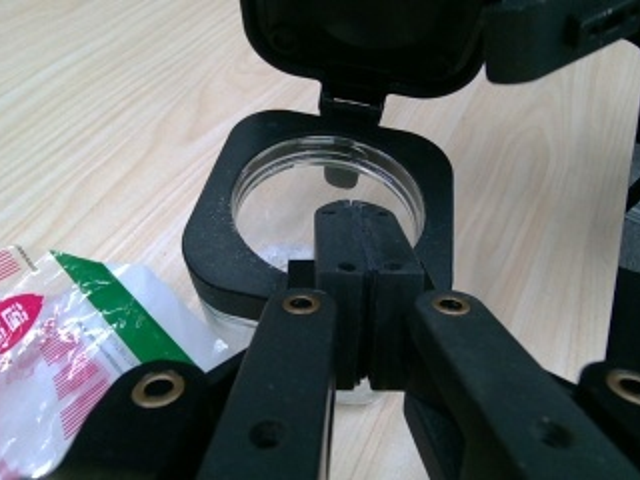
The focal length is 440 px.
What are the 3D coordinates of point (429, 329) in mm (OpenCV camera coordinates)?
(17, 14, 69)

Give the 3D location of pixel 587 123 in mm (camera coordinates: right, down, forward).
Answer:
(185, -81, 298)

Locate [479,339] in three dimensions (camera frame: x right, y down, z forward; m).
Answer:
(0.024, 0.015, 0.066)

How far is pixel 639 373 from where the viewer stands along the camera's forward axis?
60 mm

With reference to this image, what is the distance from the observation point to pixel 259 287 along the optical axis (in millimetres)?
96

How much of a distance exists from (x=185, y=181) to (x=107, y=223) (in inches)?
1.81

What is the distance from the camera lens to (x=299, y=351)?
64 mm

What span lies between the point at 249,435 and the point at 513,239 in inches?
8.51

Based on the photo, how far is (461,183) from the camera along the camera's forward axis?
0.255 meters

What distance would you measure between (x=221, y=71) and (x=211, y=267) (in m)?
0.243

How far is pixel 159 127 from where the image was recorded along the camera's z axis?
265mm

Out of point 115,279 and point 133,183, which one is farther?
point 133,183

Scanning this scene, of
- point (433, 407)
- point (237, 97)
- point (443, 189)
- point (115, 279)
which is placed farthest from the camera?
point (237, 97)

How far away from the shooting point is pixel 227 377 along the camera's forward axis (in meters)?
0.069

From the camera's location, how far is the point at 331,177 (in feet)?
0.493

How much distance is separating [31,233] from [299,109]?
0.169m

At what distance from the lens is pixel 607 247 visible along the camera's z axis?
235 millimetres

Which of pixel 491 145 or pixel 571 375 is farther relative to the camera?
pixel 491 145

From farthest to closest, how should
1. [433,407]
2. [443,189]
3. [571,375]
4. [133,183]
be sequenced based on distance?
[133,183] → [571,375] → [443,189] → [433,407]

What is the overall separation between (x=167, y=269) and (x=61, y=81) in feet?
0.567

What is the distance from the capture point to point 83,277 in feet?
0.520

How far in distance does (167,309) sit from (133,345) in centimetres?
1.6

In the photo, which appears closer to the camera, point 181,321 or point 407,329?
point 407,329
